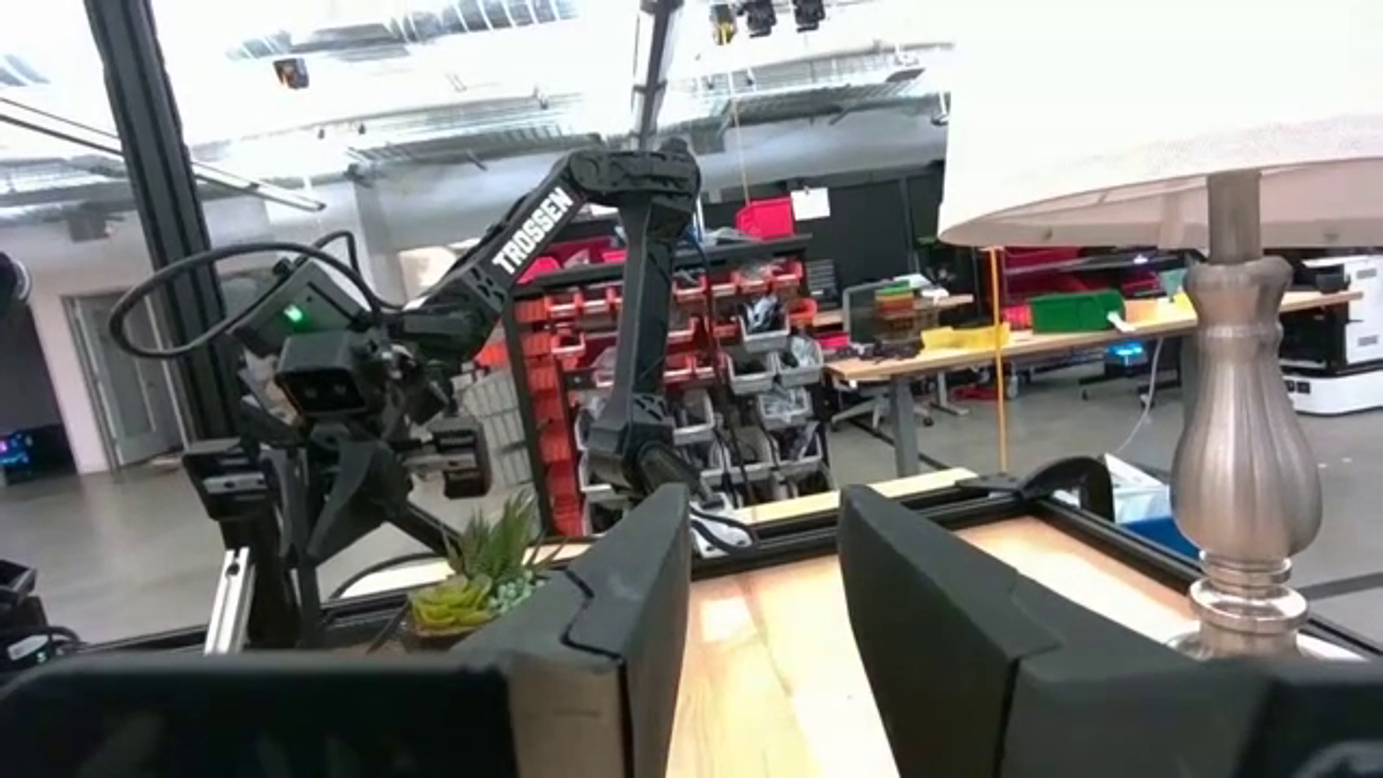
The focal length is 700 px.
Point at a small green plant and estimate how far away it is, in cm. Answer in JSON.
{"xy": [498, 571], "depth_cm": 53.3}
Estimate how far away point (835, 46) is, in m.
4.582
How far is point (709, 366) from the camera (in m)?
2.283
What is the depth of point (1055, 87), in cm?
27.3
